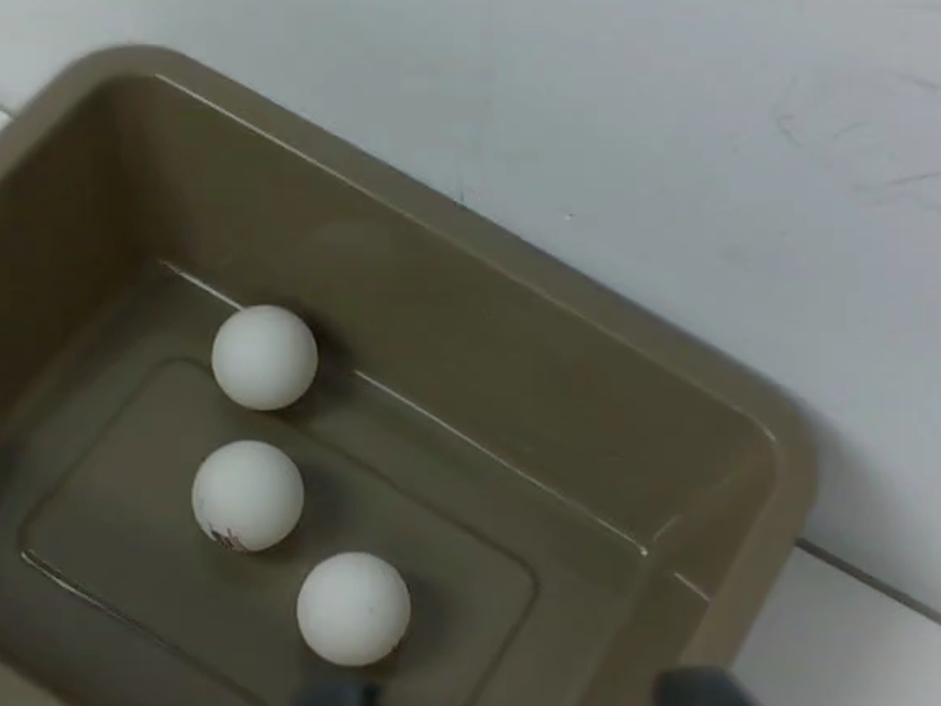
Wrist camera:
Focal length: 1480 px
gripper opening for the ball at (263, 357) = 40 millimetres
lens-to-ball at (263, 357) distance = 553 millimetres
